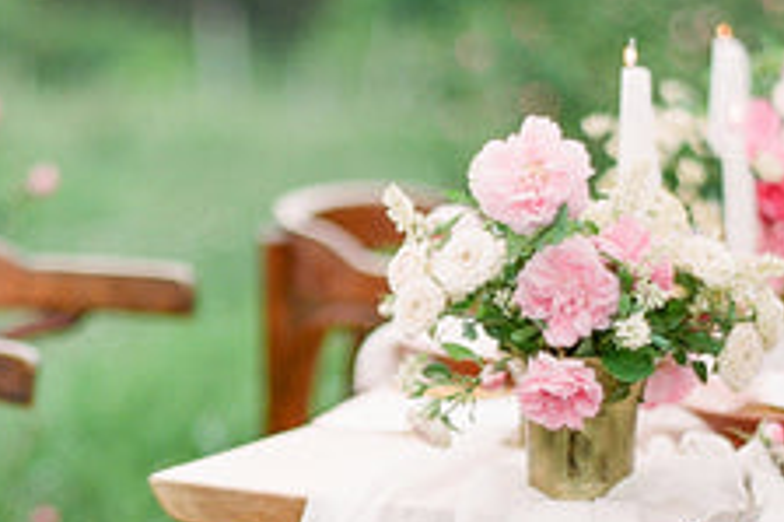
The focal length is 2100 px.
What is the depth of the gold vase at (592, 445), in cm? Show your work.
Opposite edges: (605, 378), (605, 495)
Actual span ≈ 9.6 cm
Span in pixels = 495 - 378 = 117 px
Depth = focal length · actual span / span in pixels = 2100 · 9.6 / 117 = 172.3 cm
